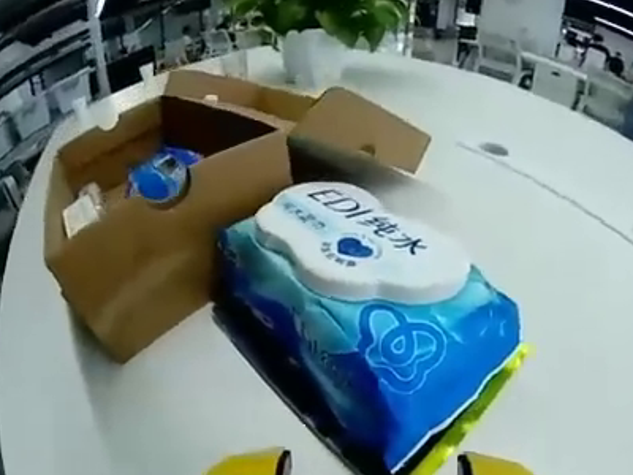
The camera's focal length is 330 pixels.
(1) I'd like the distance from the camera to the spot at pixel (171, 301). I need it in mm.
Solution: Maybe 190 mm.
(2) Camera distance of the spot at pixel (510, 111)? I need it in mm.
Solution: That's 555 mm.
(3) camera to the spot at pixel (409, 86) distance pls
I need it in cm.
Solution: Looks like 66.0 cm.
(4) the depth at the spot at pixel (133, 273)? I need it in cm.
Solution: Maybe 16.4 cm.
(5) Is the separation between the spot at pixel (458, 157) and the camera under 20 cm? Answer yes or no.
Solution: No.
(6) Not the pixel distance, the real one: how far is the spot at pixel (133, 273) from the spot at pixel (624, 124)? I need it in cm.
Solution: ~306.5 cm
